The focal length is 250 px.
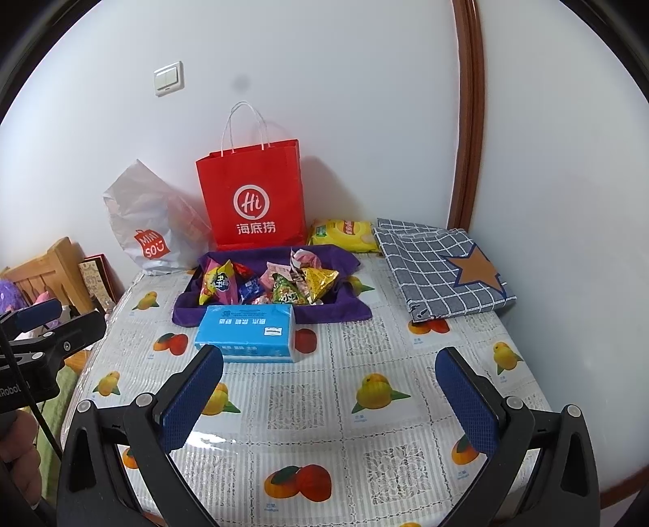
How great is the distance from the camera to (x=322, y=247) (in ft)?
1.927

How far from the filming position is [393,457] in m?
0.250

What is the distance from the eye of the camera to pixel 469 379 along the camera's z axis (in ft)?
0.257

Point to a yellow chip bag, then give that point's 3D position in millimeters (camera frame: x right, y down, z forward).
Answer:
[343, 235], at (34, -100, 617)

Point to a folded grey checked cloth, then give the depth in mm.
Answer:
[442, 268], 536 mm

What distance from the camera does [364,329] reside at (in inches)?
16.95

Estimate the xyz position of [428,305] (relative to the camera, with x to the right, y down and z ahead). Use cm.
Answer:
(18.2, 5.5, 43.3)

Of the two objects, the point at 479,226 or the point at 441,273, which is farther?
the point at 479,226

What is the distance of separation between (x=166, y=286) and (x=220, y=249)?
0.174 meters

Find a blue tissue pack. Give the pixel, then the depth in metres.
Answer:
[248,333], 0.354 metres

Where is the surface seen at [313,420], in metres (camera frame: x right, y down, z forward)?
(-0.022, 0.195, 0.297)

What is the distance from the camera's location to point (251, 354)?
356 millimetres

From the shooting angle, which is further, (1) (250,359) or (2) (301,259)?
(2) (301,259)

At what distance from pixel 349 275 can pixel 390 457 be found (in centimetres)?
37.9

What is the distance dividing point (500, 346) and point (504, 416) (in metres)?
0.411

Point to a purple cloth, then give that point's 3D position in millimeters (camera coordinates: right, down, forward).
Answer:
(345, 312), at (28, 66, 442)

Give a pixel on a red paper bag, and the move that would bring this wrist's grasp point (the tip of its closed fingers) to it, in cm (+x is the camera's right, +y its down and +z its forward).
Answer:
[252, 203], offset (-17.4, -19.8, 39.3)

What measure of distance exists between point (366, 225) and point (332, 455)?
21.35 inches

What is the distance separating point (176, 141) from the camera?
0.508 meters

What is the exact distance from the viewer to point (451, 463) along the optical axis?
22.9 cm

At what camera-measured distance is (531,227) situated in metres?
0.397

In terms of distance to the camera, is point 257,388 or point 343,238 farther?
point 343,238
